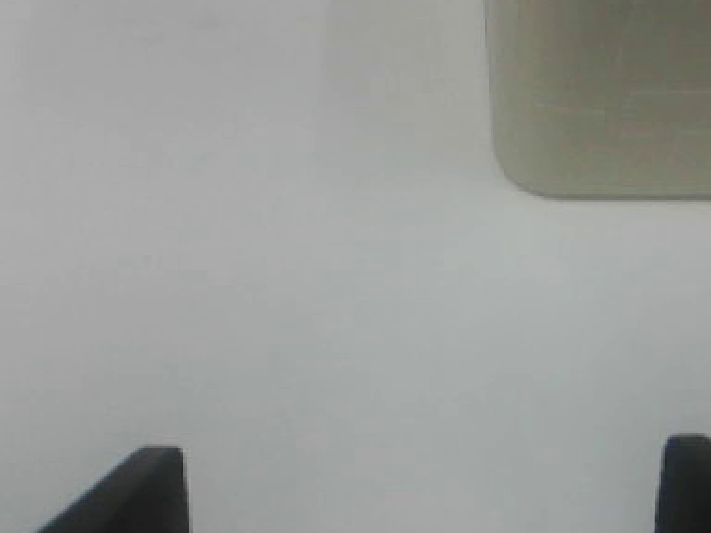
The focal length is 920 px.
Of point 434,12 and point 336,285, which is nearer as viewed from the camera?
point 336,285

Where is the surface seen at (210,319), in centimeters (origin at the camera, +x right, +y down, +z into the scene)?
(-6.5, 2.4, 41.9)

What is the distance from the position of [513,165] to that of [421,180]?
0.047m

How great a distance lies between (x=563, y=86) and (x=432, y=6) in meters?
0.175

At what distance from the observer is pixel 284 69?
506 mm

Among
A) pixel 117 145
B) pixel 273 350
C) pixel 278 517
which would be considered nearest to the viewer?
pixel 278 517

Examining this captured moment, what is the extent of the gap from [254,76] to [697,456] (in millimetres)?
426

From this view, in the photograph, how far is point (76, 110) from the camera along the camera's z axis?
19.49 inches

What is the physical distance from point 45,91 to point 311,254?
17.9 cm

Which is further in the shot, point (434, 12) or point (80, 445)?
point (434, 12)

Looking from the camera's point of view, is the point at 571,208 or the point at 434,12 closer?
the point at 571,208

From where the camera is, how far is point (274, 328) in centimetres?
41.5

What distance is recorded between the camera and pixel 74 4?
54.2cm

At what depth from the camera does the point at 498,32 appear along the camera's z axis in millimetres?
397

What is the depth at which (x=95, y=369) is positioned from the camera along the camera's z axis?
1.334 feet

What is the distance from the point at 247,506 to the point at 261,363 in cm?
6.3

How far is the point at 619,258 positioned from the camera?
1.403ft

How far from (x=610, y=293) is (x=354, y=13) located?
0.226 m

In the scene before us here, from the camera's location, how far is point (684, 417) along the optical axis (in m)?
0.381

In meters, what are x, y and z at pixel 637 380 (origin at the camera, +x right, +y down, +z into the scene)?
(0.121, 0.049, 0.392)

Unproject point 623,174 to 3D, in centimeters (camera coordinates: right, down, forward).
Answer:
(12.5, -4.3, 42.7)

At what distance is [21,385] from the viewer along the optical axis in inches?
15.91

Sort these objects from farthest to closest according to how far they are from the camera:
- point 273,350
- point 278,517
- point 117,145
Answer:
point 117,145 > point 273,350 > point 278,517
